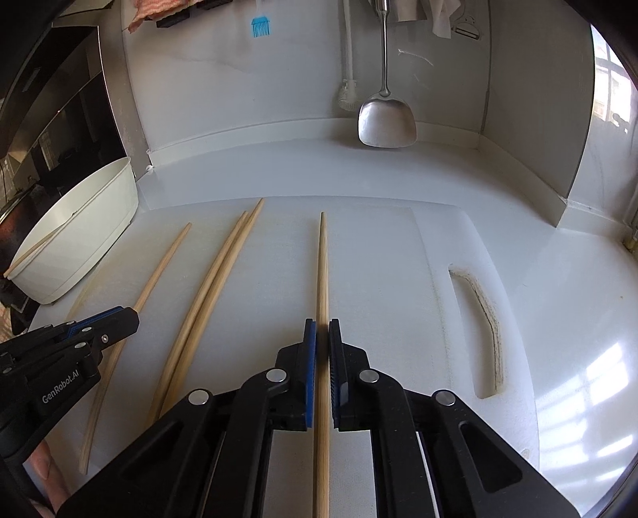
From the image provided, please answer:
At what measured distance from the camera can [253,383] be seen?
72 mm

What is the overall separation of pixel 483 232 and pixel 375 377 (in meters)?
0.207

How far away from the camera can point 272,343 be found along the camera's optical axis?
130 mm

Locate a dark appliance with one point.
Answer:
[48,132]

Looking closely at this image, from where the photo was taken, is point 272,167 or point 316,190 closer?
point 316,190

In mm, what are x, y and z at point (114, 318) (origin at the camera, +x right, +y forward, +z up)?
(-128, 110, -29)

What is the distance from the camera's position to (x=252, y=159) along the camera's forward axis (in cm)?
35.8

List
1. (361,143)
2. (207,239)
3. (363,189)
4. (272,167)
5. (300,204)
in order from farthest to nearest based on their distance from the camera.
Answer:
(361,143) → (272,167) → (363,189) → (300,204) → (207,239)

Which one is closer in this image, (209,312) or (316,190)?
(209,312)

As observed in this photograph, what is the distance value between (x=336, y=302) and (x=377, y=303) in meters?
0.025

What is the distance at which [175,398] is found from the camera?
0.344 ft

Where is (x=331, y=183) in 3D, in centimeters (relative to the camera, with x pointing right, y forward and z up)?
(1.2, 27.3, 10.3)

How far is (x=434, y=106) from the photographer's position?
0.351 meters

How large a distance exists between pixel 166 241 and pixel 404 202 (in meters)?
0.235

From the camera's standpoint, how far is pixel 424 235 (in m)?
0.186

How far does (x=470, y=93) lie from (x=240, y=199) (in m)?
0.466

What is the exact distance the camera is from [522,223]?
8.48 inches

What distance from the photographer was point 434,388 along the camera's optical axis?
106 millimetres
